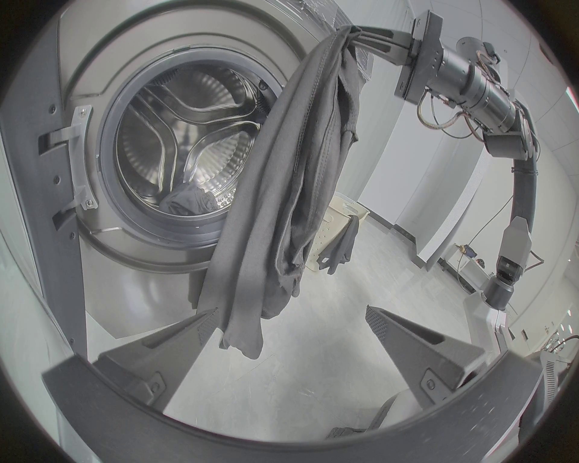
In the depth comparison of the dark cloth at 343,244 and the surface at 373,106, the closer one is the dark cloth at 343,244.
The surface at 311,343 lies at roughly 18.4 inches from the camera.
Seen from the camera, the surface at 363,240 lies at a depth of 54.8 inches.
Looking through the camera, the surface at 223,183 is about 20.2 inches away.
Comparing how far the surface at 168,113 and the surface at 390,316 are from the camera, the nearer is the surface at 390,316.
The surface at 356,307 has a depth from the camera of 26.3 inches.
